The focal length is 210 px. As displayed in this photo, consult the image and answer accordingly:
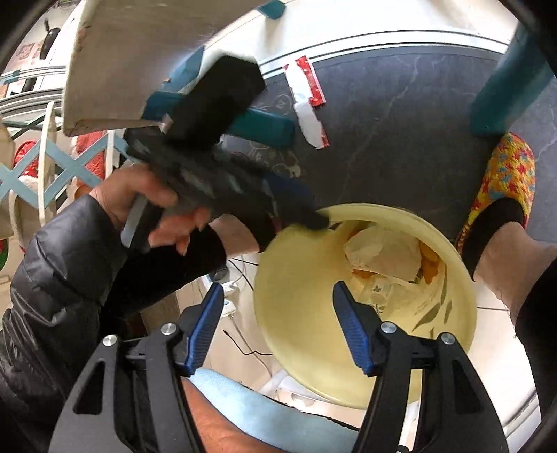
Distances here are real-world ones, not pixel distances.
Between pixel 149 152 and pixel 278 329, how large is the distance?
209 millimetres

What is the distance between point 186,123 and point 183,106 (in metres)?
0.01

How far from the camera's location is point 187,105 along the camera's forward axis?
0.427ft

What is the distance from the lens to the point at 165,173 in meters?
0.14

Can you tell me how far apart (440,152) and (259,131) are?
334mm

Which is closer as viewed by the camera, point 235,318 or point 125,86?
point 125,86

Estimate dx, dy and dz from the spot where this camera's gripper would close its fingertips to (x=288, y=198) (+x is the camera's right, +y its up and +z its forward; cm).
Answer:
(0.5, 6.0, 1.2)

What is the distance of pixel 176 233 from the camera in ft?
0.62

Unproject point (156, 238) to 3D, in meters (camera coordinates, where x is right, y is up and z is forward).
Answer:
(-0.115, -0.004, 0.178)

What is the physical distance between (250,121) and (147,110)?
186 millimetres

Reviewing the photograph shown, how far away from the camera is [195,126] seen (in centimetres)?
14.0

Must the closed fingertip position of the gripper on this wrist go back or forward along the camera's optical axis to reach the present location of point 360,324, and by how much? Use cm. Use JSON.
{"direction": "back", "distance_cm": 4.6}

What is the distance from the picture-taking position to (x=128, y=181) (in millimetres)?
150

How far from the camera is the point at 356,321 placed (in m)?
0.09

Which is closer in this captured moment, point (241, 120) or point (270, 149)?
point (241, 120)

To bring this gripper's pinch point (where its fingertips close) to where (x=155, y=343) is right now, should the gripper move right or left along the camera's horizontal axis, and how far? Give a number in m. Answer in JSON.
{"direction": "left", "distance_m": 0.050}

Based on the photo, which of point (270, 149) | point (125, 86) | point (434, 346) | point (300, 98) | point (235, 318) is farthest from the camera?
point (235, 318)

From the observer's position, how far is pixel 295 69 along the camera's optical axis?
1.317 ft

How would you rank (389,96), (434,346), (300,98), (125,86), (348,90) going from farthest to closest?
(300,98)
(348,90)
(389,96)
(125,86)
(434,346)

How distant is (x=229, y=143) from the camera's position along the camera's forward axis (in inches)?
22.14

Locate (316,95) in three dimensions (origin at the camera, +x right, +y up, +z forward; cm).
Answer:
(8.3, 29.7, 38.8)

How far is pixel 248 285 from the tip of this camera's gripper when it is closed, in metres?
0.49

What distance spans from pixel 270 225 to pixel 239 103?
31.3 cm

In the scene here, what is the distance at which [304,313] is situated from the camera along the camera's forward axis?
23.8 centimetres

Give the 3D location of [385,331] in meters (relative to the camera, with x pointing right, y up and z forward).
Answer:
(0.044, -0.040, 0.073)

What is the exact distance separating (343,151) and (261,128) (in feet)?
0.54

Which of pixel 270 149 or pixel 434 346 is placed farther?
pixel 270 149
